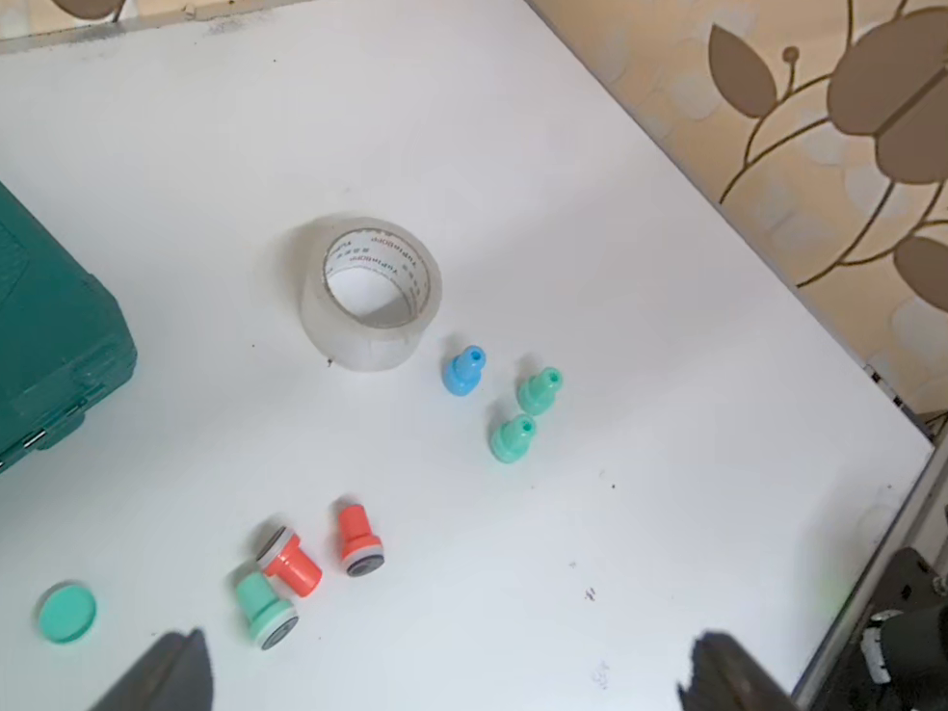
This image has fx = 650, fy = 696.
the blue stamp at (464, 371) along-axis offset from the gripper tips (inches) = 13.1
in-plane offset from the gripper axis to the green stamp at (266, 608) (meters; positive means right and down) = [-0.100, 0.212]
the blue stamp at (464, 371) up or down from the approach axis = down
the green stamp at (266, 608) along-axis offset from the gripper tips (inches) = 7.2
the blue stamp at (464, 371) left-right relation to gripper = right
